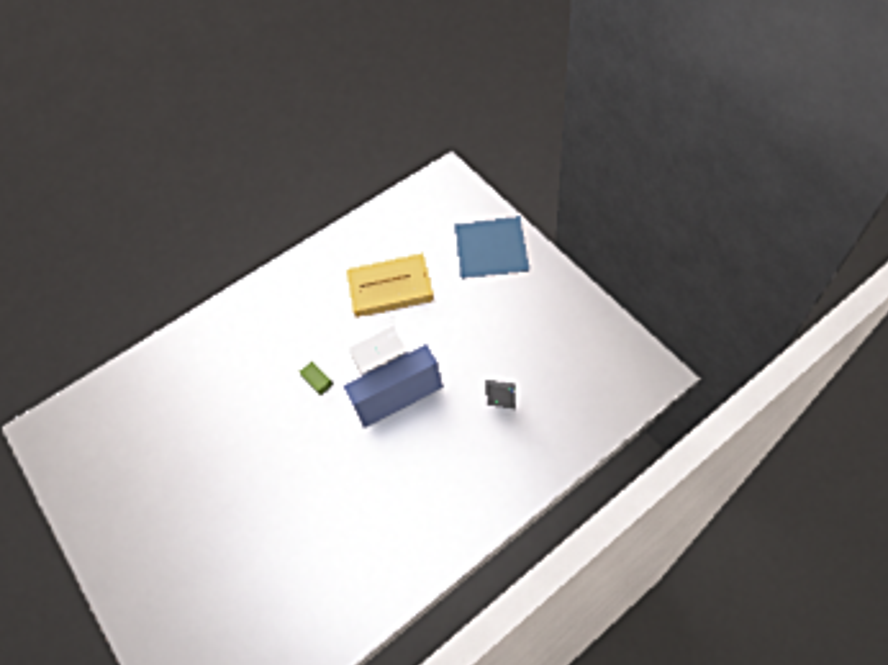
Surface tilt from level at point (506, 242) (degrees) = 0
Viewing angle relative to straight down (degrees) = 31
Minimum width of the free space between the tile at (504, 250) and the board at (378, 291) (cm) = 4.4
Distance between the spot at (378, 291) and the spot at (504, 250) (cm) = 20.4
